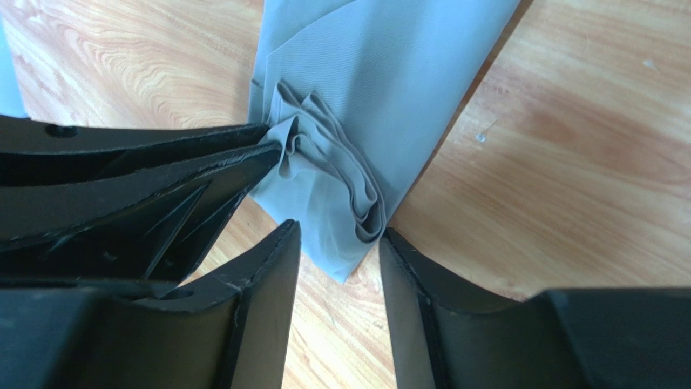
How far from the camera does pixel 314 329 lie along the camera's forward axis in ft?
0.686

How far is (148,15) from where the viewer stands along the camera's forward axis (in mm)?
218

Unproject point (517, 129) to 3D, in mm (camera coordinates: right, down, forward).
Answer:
(55, -20, 108)

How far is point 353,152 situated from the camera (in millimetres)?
138

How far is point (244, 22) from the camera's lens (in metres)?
0.167

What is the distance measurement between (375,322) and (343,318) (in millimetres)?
22

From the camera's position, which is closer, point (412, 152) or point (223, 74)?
point (412, 152)

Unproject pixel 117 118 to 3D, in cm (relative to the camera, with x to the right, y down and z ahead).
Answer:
(-19.0, -6.4, 29.4)

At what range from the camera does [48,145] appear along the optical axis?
0.385 feet

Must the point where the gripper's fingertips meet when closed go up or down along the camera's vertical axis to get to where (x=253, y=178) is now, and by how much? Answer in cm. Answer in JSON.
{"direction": "up", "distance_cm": 2.4}

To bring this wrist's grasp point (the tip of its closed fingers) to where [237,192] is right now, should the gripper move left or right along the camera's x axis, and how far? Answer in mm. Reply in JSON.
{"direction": "left", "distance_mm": 47}

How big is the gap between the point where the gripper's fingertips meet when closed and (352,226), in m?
0.008

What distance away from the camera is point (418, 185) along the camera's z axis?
0.136 metres

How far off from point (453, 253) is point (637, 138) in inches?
2.67

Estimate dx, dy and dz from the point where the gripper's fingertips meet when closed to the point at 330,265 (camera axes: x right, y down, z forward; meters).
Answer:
(-0.005, 0.017, 0.017)

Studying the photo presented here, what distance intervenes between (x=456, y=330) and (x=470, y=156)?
83 mm

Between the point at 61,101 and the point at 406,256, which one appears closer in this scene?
the point at 406,256

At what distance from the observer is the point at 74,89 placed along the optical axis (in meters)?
0.339

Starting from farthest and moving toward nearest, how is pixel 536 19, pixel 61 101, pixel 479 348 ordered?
pixel 61 101, pixel 536 19, pixel 479 348

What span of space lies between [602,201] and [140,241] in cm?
16.4

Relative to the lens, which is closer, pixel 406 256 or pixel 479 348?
pixel 479 348

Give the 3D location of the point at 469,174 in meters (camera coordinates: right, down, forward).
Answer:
(0.045, -0.007, 0.122)

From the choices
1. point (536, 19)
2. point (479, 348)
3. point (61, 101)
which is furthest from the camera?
point (61, 101)

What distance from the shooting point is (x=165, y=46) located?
216 millimetres

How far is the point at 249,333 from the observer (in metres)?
0.069

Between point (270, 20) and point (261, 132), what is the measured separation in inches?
1.85
